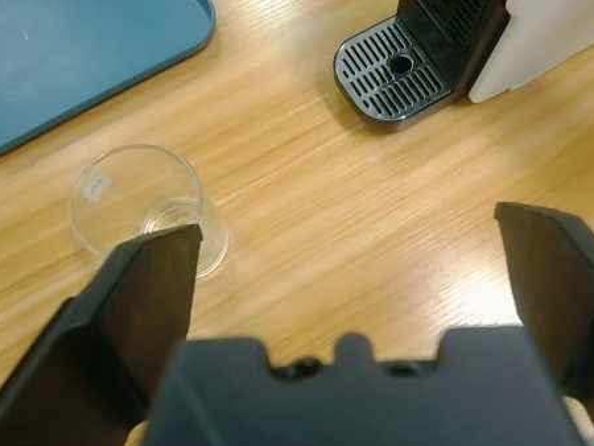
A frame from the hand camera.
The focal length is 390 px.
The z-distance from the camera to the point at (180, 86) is 353 mm.
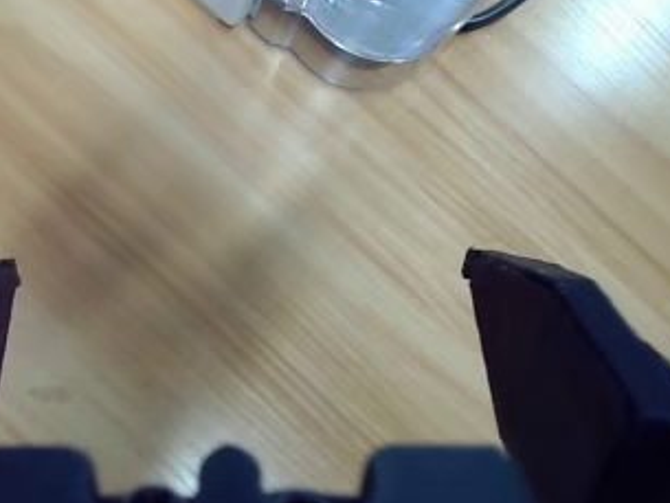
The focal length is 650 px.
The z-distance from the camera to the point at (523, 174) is 293 mm.
